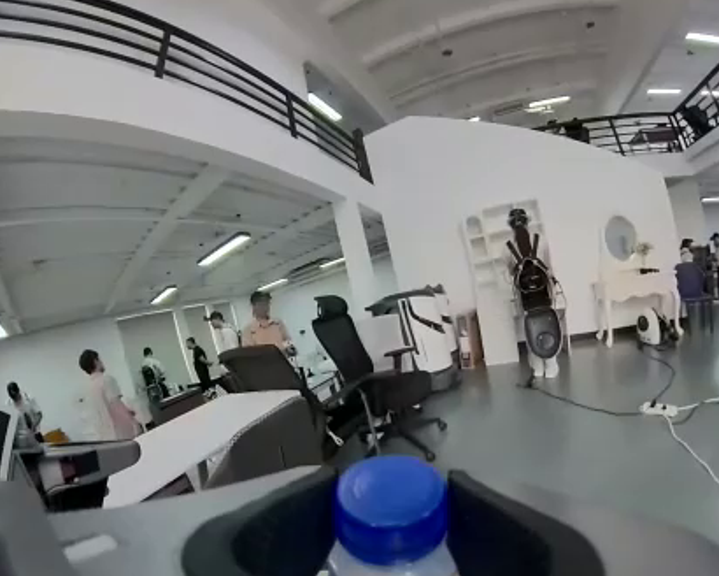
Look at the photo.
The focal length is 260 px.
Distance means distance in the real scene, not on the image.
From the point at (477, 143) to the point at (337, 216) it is 211.1 centimetres.
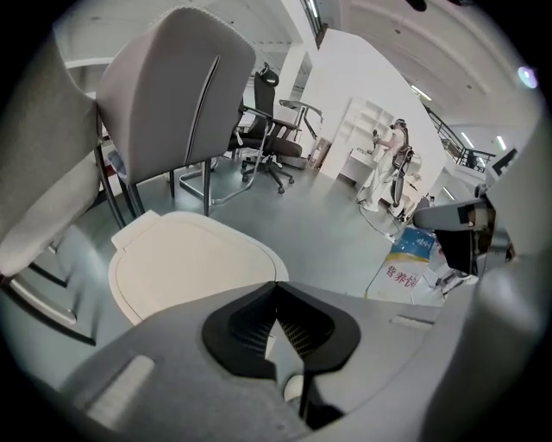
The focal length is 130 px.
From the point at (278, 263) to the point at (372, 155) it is 328.9 centimetres.
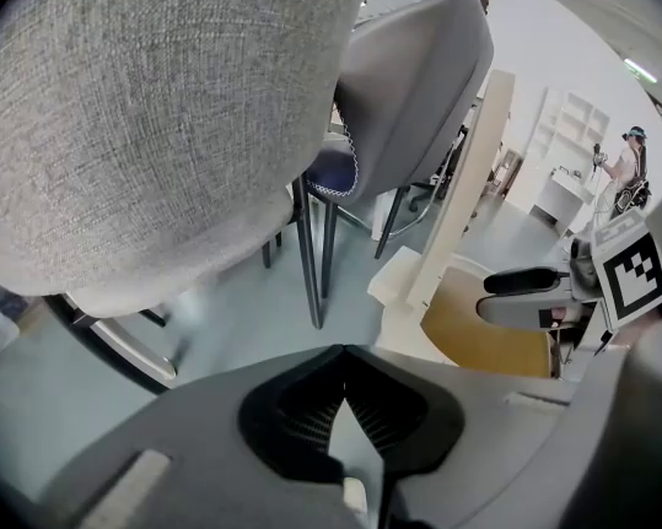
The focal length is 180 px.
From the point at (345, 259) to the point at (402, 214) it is 63.1 centimetres.
